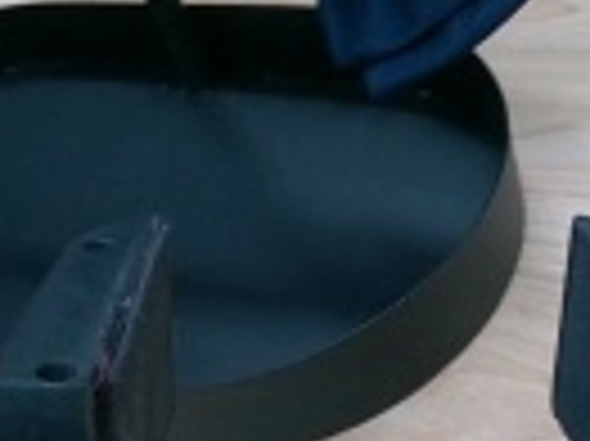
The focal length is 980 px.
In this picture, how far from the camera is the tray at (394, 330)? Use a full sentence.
The distance from the camera to the tray at (394, 330) comes out to 22.2 cm.

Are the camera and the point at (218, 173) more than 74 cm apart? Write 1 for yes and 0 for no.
0

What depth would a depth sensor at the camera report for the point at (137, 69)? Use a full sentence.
Relative to the camera, the point at (137, 69) sits at a depth of 39.3 cm.

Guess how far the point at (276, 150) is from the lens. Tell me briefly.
The depth at the point at (276, 150) is 32.5 cm.

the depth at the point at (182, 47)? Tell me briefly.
The point at (182, 47) is at a depth of 35.3 cm.

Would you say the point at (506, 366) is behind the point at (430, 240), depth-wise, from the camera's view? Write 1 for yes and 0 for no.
0

